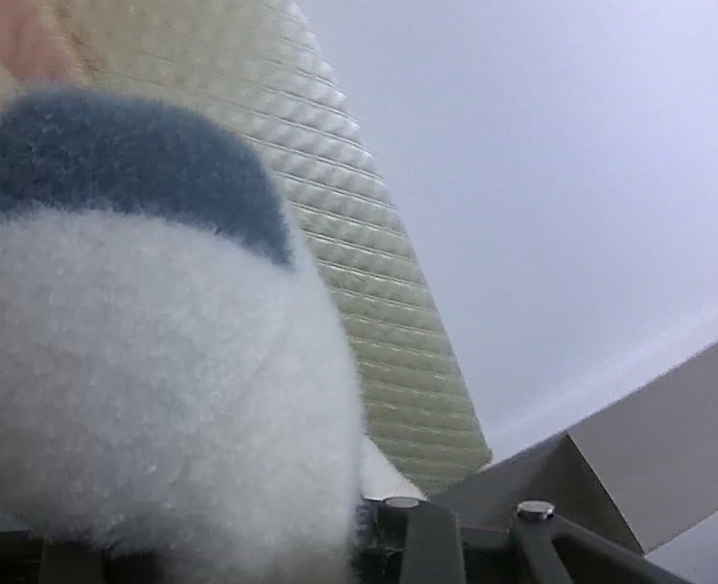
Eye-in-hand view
In this photo, of point (657, 119) and point (563, 379), the more distant one is point (563, 379).
As for point (32, 21) and point (630, 39), the farther away is point (630, 39).
Comparing point (577, 352) with point (213, 8), the object at greater depth is point (577, 352).
Along the camera's viewing axis, point (626, 334) is 1.69 metres out.
A string stretched from point (213, 8) to point (630, 39) would measure 0.99 metres.
